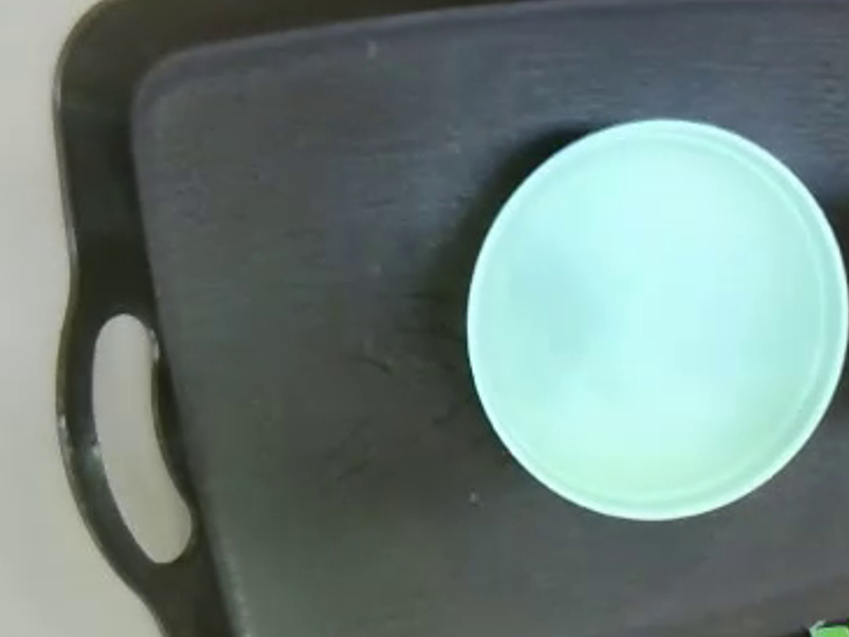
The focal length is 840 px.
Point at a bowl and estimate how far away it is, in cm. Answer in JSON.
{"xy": [659, 317], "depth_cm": 27.0}
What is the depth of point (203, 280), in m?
0.25
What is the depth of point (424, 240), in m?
0.27
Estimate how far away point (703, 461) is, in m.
0.27
